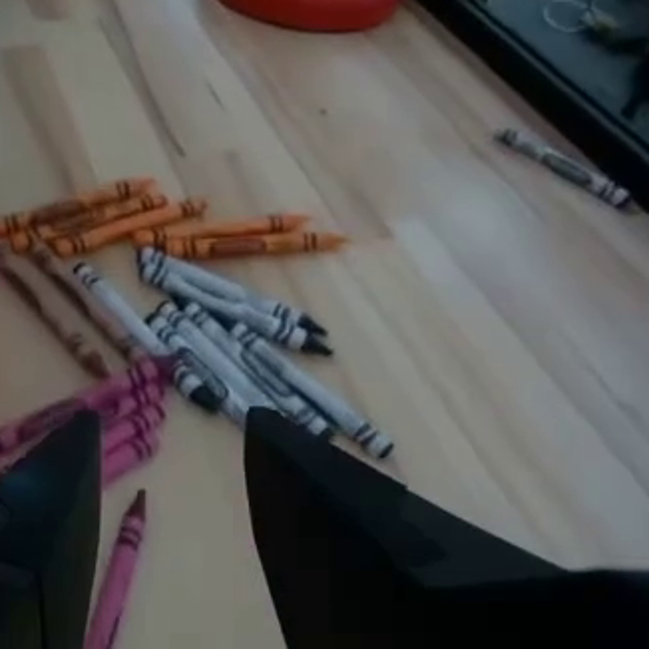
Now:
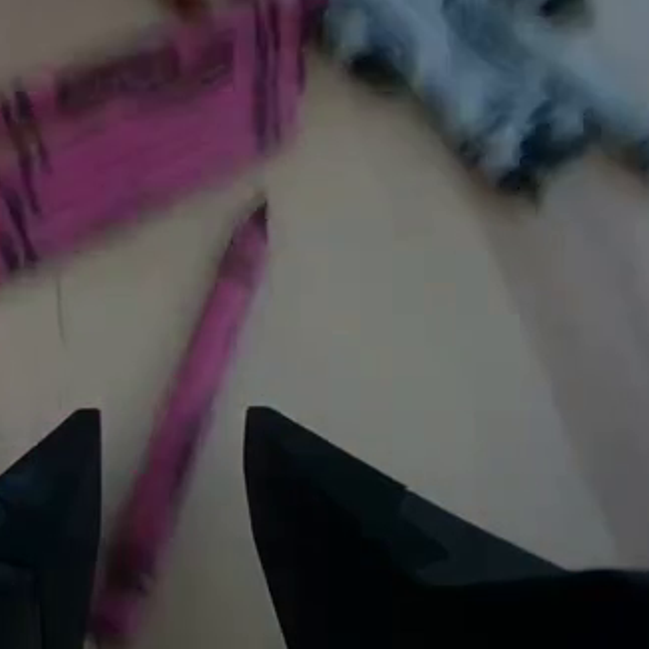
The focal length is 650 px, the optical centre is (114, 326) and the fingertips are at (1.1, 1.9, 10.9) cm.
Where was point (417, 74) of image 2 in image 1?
[227, 401]
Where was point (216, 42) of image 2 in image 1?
[110, 393]
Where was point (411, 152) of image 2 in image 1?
[228, 449]
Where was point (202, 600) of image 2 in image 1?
out of view
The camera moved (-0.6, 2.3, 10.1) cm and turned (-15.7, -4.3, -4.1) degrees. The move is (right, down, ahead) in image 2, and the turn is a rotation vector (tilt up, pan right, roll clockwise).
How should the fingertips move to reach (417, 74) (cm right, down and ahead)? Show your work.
In image 1: (227, 401)
Lens distortion: small
With the camera's turn undone = (227, 401) rotated by (15.7, 4.3, 4.1) degrees = (280, 231)
Parallax in y = 231 − 74 = 157 px
Pixels from centre = 231 − 326 = -95 px
Depth = (focal length × move down − pixels from centre × move ahead) / parallax = (650 × 2.3 − (-95) × 10.1) / 157 = (1495 − (-959.5)) / 157 = 2454.5 / 157 = 15.6 cm
Right of the camera = (x − centre x) × depth / focal length = (417 − 114) × 15.6 / 650 = 7.3 cm
Down from the camera = (y − centre y) × depth / focal length = (74 − 326) × 15.6 / 650 = -6.0 cm
Offset = (right, down, depth) − fingertips = (7.3, -6.0, 15.6) − (1.1, 1.9, 10.9) = (6.2, -7.9, 4.7) cm
Would closing now pinch that exact spot? no
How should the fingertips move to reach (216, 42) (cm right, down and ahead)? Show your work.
In image 1: (110, 393)
Lens distortion: small
With the camera's turn undone = (110, 393) rotated by (15.7, 4.3, 4.1) degrees = (161, 215)
Parallax in y = 215 − 42 = 173 px
Pixels from centre = 215 − 326 = -111 px
Depth = (focal length × move down − pixels from centre × move ahead) / parallax = (650 × 2.3 − (-111) × 10.1) / 173 = (1495 − (-1121.1)) / 173 = 2616.1 / 173 = 15.1 cm
Right of the camera = (x − centre x) × depth / focal length = (216 − 114) × 15.1 / 650 = 2.4 cm
Down from the camera = (y − centre y) × depth / focal length = (42 − 326) × 15.1 / 650 = -6.6 cm
Offset = (right, down, depth) − fingertips = (2.4, -6.6, 15.1) − (1.1, 1.9, 10.9) = (1.3, -8.5, 4.2) cm
Would closing now pinch that exact spot? no
